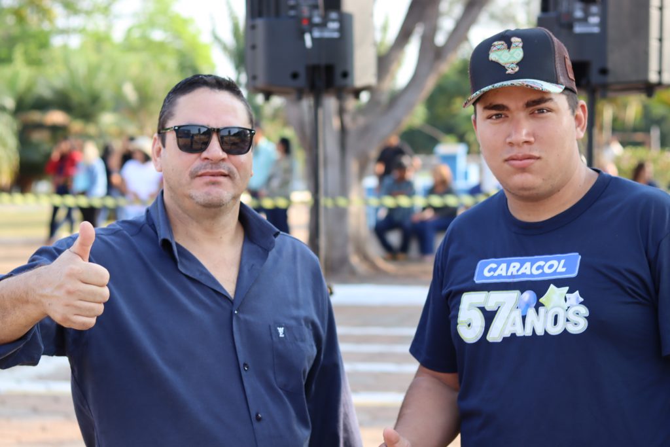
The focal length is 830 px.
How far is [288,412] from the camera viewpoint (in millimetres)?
2641

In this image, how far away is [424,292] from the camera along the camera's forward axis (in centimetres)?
1041

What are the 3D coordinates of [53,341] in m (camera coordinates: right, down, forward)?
(-0.83, 0.35, 2.46)

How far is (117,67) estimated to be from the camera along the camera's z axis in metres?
46.0

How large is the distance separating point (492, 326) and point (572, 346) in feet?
0.77

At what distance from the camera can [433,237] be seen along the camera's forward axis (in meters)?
13.7

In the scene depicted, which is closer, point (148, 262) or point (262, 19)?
point (148, 262)

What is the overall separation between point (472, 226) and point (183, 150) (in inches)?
39.3

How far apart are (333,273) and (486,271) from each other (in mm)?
9538

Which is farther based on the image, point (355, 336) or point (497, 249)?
point (355, 336)

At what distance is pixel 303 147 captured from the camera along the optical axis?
484 inches

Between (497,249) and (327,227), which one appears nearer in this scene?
(497,249)

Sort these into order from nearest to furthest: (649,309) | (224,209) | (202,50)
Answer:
(649,309), (224,209), (202,50)

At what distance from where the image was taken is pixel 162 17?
66.1 metres

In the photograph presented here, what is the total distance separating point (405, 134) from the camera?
63031 mm

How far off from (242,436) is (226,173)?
868 millimetres

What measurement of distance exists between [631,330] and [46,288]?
62.8 inches

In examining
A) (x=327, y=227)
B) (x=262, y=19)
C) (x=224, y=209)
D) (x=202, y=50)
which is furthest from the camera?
(x=202, y=50)

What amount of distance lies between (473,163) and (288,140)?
61.1 ft

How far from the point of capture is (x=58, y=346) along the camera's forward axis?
8.20 feet

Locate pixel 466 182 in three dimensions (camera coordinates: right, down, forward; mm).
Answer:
(3682, -1139, 23391)

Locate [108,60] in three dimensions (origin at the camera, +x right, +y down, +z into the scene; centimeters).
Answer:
(-1263, -910, 4656)

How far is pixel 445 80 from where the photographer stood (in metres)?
51.9
